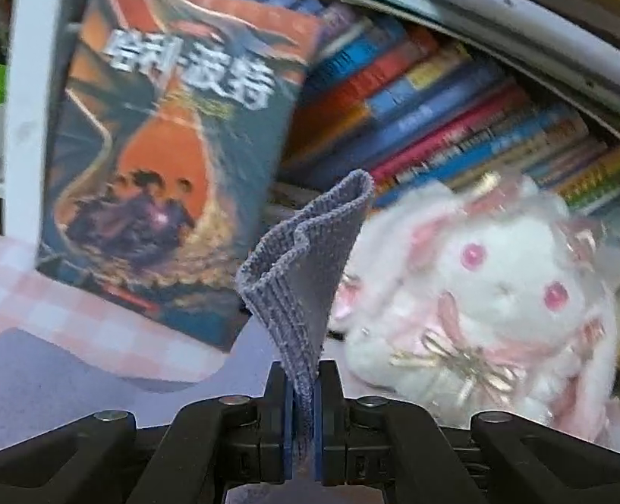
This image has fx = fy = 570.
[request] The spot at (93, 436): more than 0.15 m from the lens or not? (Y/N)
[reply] N
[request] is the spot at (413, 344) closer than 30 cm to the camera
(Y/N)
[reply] N
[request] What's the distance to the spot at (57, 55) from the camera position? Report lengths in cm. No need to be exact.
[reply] approx. 36 cm
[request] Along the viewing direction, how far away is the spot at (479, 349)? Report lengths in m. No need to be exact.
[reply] approx. 0.35 m
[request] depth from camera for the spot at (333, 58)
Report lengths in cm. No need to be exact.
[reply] approx. 43 cm
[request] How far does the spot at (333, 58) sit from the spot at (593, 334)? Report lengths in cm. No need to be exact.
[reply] approx. 28 cm
